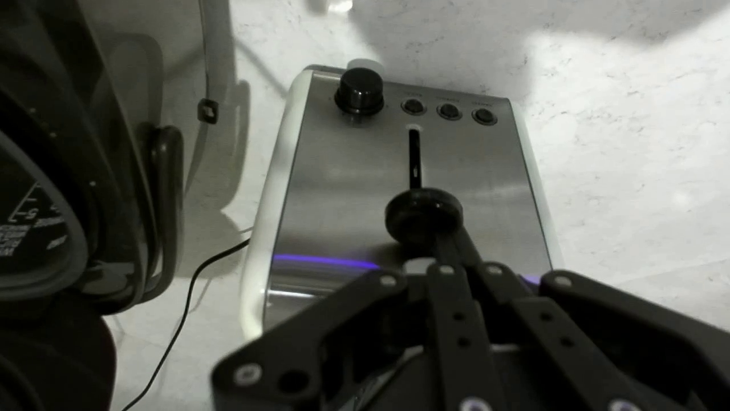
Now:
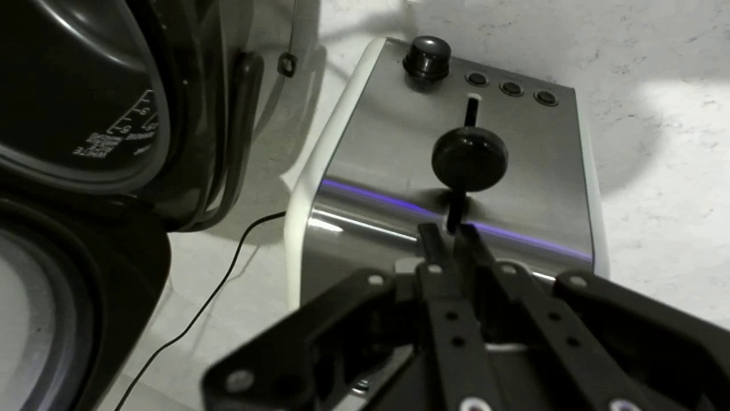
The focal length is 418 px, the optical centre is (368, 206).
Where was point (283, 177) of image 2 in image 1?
[224, 211]
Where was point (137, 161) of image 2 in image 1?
[53, 258]
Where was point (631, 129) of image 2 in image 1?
[564, 124]
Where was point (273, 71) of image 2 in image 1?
[194, 120]
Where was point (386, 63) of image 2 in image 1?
[316, 102]
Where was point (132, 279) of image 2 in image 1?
[75, 383]
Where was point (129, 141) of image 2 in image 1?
[38, 229]
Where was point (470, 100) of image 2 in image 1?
[410, 132]
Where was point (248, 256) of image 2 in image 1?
[202, 289]
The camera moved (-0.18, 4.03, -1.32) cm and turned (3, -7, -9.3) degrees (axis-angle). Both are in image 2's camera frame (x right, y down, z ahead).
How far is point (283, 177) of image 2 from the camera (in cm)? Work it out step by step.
Match in image 1: (224, 211)
Lens distortion: small
With the camera's turn undone = (224, 211) rotated by (-3, 7, 9.3) degrees = (278, 214)
Disparity in y = 214 − 177 = 37 px
Pixels from centre = 214 − 206 = 8 px
Depth = (focal length × move down − pixels from centre × move ahead) / disparity = (418 × 4.03 − 8 × (-1.32)) / 37 = (1684.54 − (-10.56)) / 37 = 1695.1 / 37 = 45.8 cm
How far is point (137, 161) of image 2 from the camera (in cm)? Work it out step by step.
Match in image 1: (53, 258)
Lens distortion: small
With the camera's turn undone = (53, 258) rotated by (-3, 7, 9.3) degrees = (120, 231)
Disparity in y = 231 − 161 = 70 px
Pixels from centre = 231 − 206 = 25 px
Depth = (focal length × move down − pixels from centre × move ahead) / disparity = (418 × 4.03 − 25 × (-1.32)) / 70 = (1684.54 − (-33)) / 70 = 1717.54 / 70 = 24.5 cm
